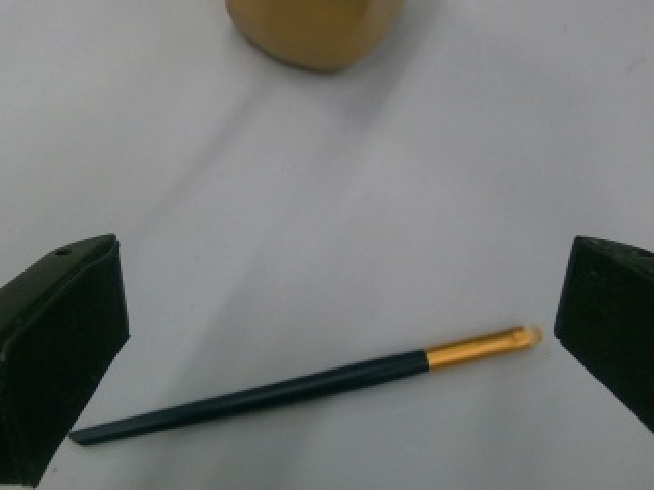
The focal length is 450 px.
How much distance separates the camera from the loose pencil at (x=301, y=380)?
Around 13.7 centimetres.
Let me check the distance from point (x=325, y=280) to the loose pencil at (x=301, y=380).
Around 3.5 centimetres.
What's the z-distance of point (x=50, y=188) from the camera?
Around 15.6 centimetres.
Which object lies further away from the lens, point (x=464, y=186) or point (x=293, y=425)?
Point (x=464, y=186).
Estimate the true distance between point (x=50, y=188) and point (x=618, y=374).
Around 17.7 centimetres.
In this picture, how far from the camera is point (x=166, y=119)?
Around 17.2 centimetres.
